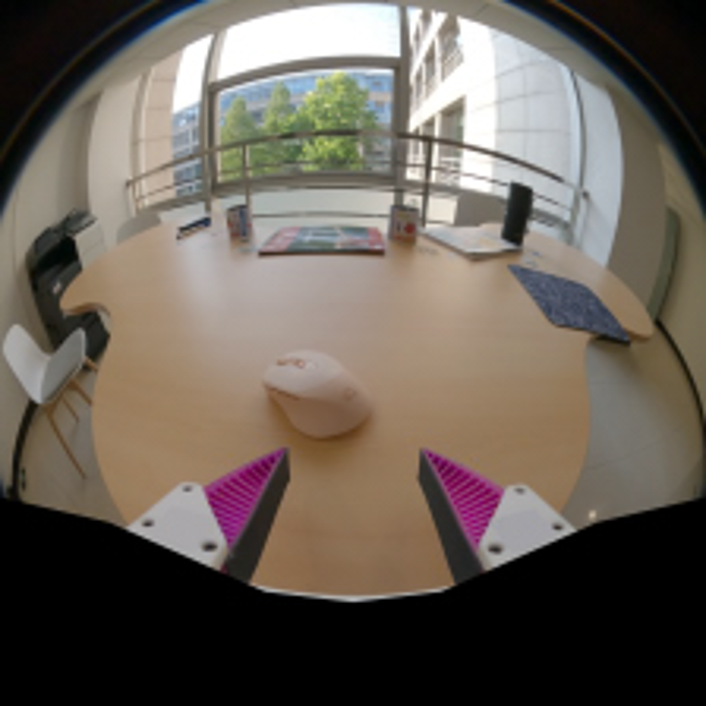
Ignore everything else; how wide is the mouse? No need to be exact. Don't use digits.
sixty-four millimetres
What's farther from the viewpoint: the small can seen at 401,219 or the mouse?
the small can
